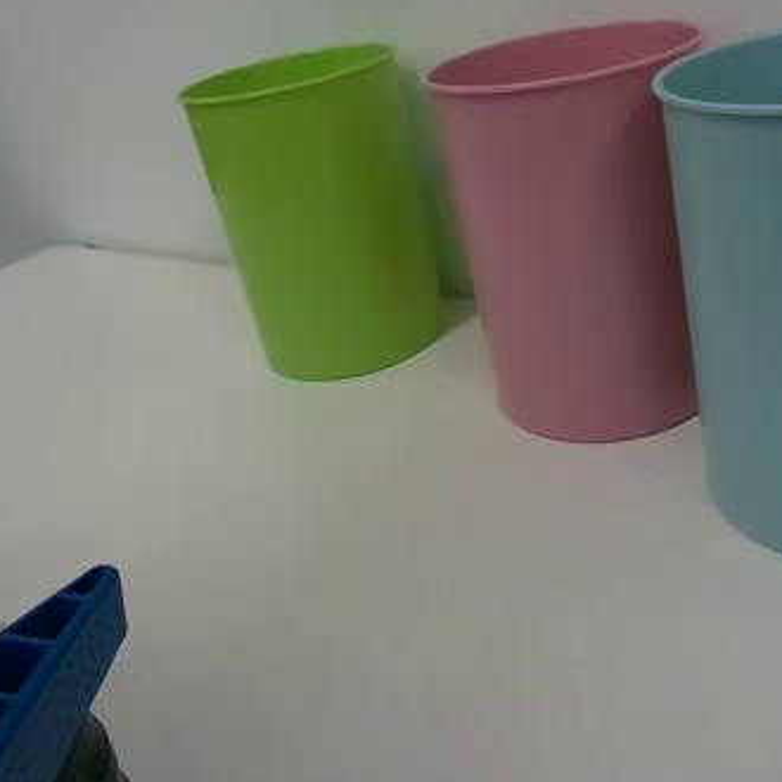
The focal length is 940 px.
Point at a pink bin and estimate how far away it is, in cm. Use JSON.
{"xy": [562, 188], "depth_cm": 50.1}
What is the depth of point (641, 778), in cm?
35.6
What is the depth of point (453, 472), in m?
0.573
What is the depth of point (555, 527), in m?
0.506
